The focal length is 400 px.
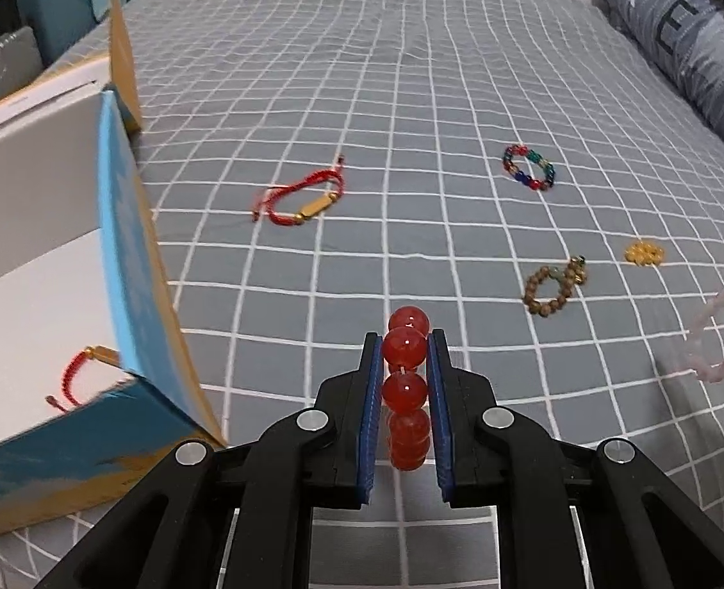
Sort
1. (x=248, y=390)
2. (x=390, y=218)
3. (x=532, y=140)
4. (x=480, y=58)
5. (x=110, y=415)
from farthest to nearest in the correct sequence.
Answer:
(x=480, y=58) → (x=532, y=140) → (x=390, y=218) → (x=248, y=390) → (x=110, y=415)

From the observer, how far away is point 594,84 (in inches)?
22.06

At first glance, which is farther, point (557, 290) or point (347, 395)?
point (557, 290)

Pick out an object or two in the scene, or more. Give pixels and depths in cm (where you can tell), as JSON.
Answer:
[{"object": "brown wooden bead bracelet", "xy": [549, 288]}, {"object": "open white box", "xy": [9, 281]}, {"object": "red bead bracelet", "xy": [406, 386]}, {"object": "grey checked bedspread", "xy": [406, 75], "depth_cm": 50.2}, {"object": "multicoloured bead bracelet", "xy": [528, 166]}, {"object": "red cord bracelet", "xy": [304, 200]}]

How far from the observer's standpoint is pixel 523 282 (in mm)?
274

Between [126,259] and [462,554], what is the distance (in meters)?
0.215

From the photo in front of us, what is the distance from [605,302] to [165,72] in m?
0.682

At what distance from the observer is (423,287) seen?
27.1 centimetres

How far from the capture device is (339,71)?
1.656 feet

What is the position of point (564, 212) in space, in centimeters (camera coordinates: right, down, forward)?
(18.6, -7.3, 32.5)

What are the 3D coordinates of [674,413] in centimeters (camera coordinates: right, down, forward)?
(21.8, 9.4, 20.7)

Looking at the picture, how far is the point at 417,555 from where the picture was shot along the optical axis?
170 millimetres

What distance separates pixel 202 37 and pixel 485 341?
0.759 metres

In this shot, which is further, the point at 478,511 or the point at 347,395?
the point at 478,511

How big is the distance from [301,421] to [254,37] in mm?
748

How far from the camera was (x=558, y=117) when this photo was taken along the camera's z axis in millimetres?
458

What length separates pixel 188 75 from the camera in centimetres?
50.1

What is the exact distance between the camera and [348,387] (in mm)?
94
